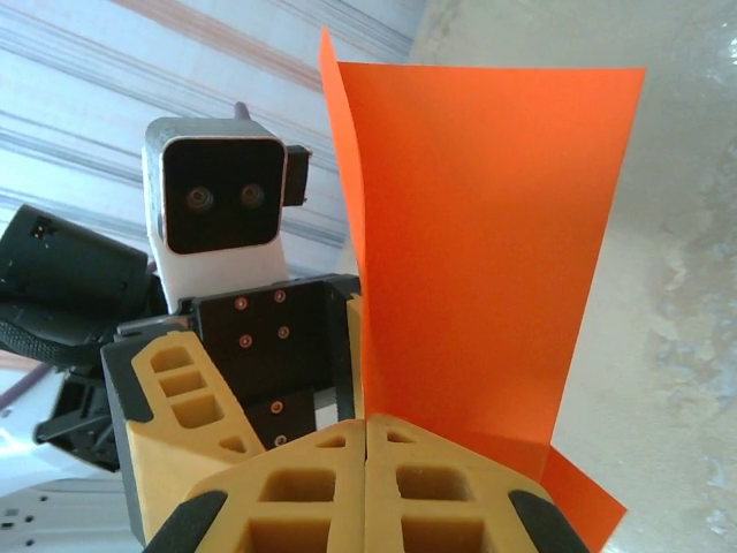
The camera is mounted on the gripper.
Pixel [524, 322] appears at a camera distance of 0.111m.
Of the sheet @ [484, 255] and pixel [324, 494], nearest the camera position is pixel [324, 494].
The sheet @ [484, 255] and pixel [524, 322] sit about 0.020m from each other.
The 3D distance between pixel [304, 45] and pixel [314, 339] comes to 0.592m.
The camera is separated from pixel [304, 45] by 0.655m.
The camera depth at pixel [567, 401] is 0.309m.
